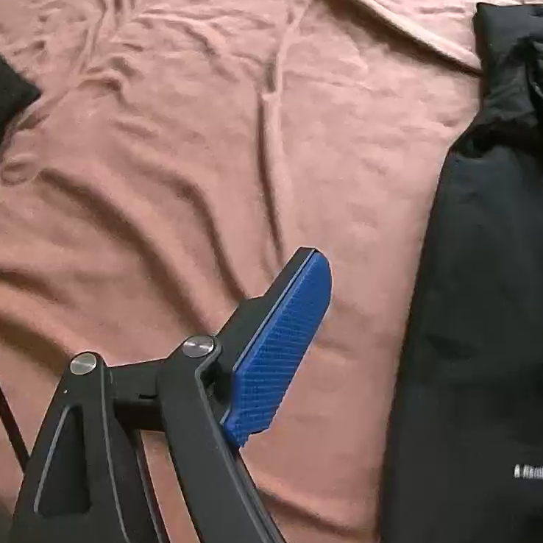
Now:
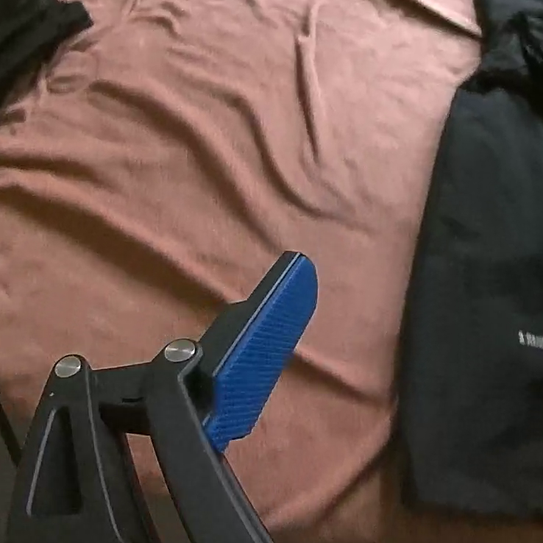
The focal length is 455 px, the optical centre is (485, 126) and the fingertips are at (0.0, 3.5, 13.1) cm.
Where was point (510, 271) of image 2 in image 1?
[507, 393]
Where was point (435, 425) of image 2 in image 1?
out of view
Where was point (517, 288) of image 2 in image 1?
[515, 413]
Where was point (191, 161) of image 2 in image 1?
[144, 271]
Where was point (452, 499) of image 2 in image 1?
out of view
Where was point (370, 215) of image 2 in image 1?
[345, 329]
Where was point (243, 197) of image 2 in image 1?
[200, 315]
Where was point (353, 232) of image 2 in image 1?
[326, 352]
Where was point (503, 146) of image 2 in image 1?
[503, 227]
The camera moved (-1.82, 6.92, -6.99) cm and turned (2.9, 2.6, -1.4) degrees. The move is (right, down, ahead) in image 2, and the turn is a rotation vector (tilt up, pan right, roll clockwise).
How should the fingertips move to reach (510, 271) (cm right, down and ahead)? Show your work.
In image 1: (507, 393)
Lens distortion: too large to triangulate
Depth ≈ 29.5 cm
Right of the camera ≈ 1.7 cm
Down from the camera ≈ 9.8 cm
Offset = (right, down, depth) − fingertips = (1.7, 9.8, 29.5) − (0.0, 3.5, 13.1) = (1.7, 6.3, 16.4) cm
If I closed now, would that point be between the fingertips? no
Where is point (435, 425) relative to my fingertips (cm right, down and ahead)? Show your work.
In image 1: out of view, so can't triangulate
Depth ≈ 20.2 cm
Right of the camera ≈ -2.6 cm
Down from the camera ≈ 15.8 cm
Offset = (right, down, depth) − fingertips = (-2.6, 15.8, 20.2) − (0.0, 3.5, 13.1) = (-2.6, 12.3, 7.1) cm
If I closed now, would that point be between the fingertips? no
